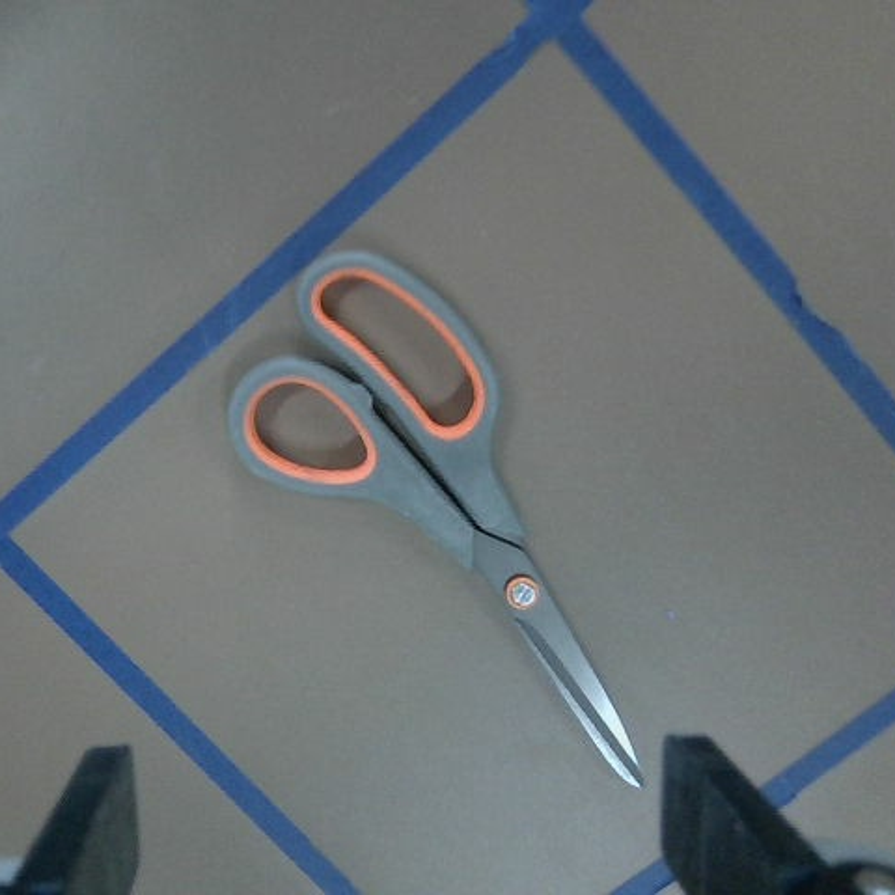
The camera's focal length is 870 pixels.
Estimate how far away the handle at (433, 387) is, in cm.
27.4
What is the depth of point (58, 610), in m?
0.30
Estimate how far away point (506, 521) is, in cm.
27.6
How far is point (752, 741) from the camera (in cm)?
29.7
